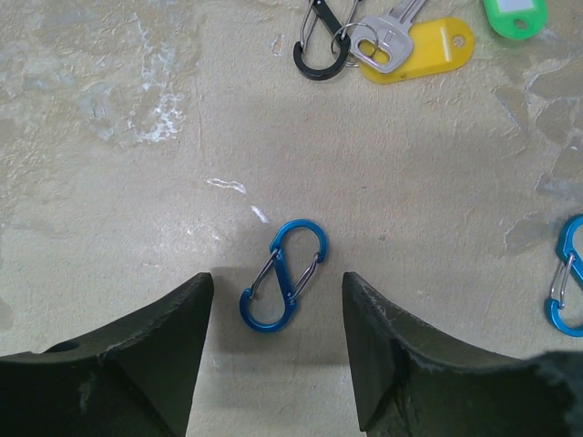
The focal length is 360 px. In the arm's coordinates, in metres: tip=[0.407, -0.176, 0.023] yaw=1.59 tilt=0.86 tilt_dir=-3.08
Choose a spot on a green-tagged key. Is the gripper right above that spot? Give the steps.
Green-tagged key: pixel (516, 18)
Going straight down, the gripper lands at: (277, 280)
Offset right in the image: about 0.096 m
Offset up in the image: about 0.105 m
Image right, in the arm's axes = (cos(yaw), sin(yaw)) = (cos(1.59), sin(1.59)) = (-0.019, 1.000)
Image up, in the arm's axes = (-sin(yaw), cos(yaw)) = (-1.000, -0.019)
Move = offset right * image right + offset up * image up = 0.096 * (-0.019, 1.000) + 0.105 * (-1.000, -0.019) = (-0.107, 0.094) m
New position = tip + move = (0.407, -0.176) + (-0.107, 0.094) = (0.300, -0.082) m
Length of the move = sqrt((-0.107)^2 + 0.094^2) = 0.142 m
Lined up (within 0.02 m)? 0.142 >= 0.02, so no
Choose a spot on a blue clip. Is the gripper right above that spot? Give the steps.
Blue clip: pixel (290, 290)
Going straight down, the gripper lands at: (277, 280)
Offset right in the image: about 0.005 m
Offset up in the image: about -0.004 m
Image right, in the arm's axes = (cos(yaw), sin(yaw)) = (cos(1.59), sin(1.59)) = (-0.019, 1.000)
Image up, in the arm's axes = (-sin(yaw), cos(yaw)) = (-1.000, -0.019)
Move = offset right * image right + offset up * image up = 0.005 * (-0.019, 1.000) + (-0.004) * (-1.000, -0.019) = (0.004, 0.005) m
New position = tip + move = (0.407, -0.176) + (0.004, 0.005) = (0.411, -0.171) m
Length of the move = sqrt(0.004^2 + 0.005^2) = 0.006 m
Lined up (within 0.02 m)? 0.006 < 0.02, so yes
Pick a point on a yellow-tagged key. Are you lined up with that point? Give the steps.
Yellow-tagged key: pixel (444, 40)
Going straight down, the gripper lands at: (277, 280)
Offset right in the image: about 0.070 m
Offset up in the image: about 0.101 m
Image right, in the arm's axes = (cos(yaw), sin(yaw)) = (cos(1.59), sin(1.59)) = (-0.019, 1.000)
Image up, in the arm's axes = (-sin(yaw), cos(yaw)) = (-1.000, -0.019)
Move = offset right * image right + offset up * image up = 0.070 * (-0.019, 1.000) + 0.101 * (-1.000, -0.019) = (-0.102, 0.068) m
New position = tip + move = (0.407, -0.176) + (-0.102, 0.068) = (0.305, -0.108) m
Length of the move = sqrt((-0.102)^2 + 0.068^2) = 0.123 m
Lined up (within 0.02 m)? 0.123 >= 0.02, so no
